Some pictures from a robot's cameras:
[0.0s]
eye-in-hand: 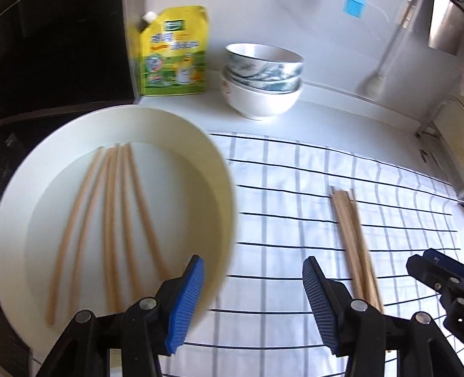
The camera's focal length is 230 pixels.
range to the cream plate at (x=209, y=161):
24.7 cm
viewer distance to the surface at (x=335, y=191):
30.4 cm
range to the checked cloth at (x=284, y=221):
27.4 cm
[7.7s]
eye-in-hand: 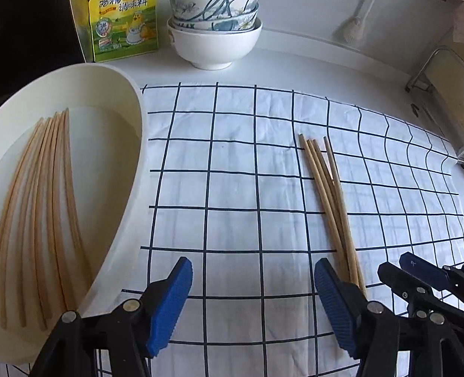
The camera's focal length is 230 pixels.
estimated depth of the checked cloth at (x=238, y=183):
22.0 cm
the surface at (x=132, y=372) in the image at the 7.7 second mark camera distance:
4.4 cm
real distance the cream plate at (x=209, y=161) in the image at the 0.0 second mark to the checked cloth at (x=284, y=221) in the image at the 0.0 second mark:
11.7 cm
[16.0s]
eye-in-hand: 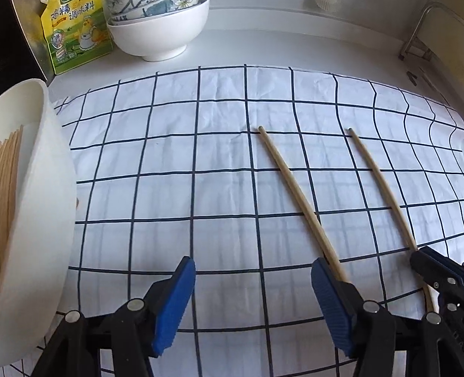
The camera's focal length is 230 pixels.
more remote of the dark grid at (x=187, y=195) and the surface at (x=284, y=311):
The dark grid at (x=187, y=195)
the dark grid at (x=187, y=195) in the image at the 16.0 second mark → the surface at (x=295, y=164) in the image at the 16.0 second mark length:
9.1 cm
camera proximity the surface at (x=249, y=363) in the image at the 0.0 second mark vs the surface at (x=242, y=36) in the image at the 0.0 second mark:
The surface at (x=249, y=363) in the image at the 0.0 second mark
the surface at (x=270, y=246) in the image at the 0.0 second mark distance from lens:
25.5 cm
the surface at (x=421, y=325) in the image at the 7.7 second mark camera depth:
5.3 cm
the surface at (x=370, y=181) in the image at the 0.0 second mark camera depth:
31.8 cm
